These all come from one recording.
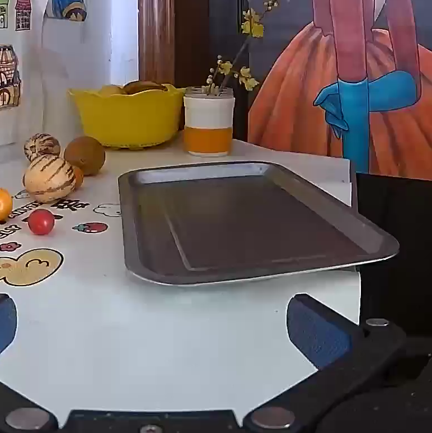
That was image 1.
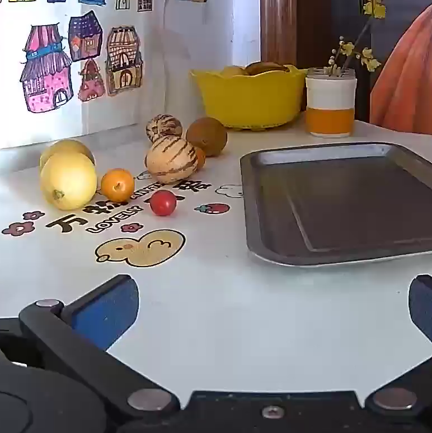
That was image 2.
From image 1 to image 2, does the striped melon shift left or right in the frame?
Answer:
Right
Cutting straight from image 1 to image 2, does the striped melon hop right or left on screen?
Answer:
Right
